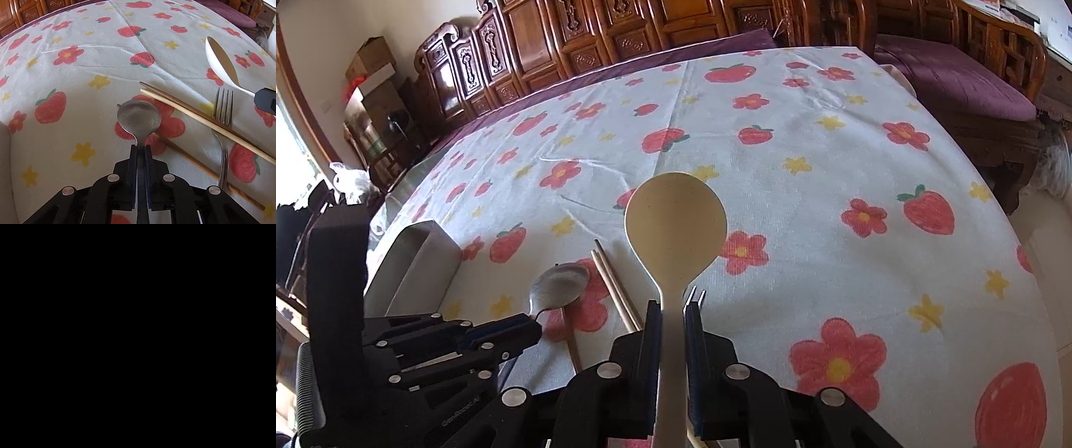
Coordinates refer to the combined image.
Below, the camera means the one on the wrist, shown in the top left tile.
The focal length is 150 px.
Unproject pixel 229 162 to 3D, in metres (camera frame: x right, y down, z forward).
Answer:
(0.093, 0.052, 0.123)

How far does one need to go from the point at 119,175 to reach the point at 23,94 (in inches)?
7.96

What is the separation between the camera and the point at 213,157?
0.418 ft

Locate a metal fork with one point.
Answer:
(223,152)

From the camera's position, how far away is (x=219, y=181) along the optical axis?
0.370 feet

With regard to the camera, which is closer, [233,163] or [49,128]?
[233,163]

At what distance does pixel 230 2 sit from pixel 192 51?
4.012 ft

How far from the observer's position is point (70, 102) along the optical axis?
6.48 inches

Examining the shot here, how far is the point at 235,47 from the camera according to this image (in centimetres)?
23.5

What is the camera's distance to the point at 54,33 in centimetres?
27.7

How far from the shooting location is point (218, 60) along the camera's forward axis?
0.11 metres

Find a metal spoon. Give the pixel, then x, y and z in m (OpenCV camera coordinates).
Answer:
[139,118], at (0.002, 0.006, 0.143)

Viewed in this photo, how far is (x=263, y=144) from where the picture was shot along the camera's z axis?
12.9cm

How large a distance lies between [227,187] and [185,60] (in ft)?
0.59

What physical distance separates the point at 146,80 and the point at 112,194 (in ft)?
0.47

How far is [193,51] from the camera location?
217mm

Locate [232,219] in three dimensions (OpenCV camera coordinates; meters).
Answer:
(0.044, 0.051, 0.044)

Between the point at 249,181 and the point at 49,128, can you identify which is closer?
the point at 249,181

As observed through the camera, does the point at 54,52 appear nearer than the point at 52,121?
No
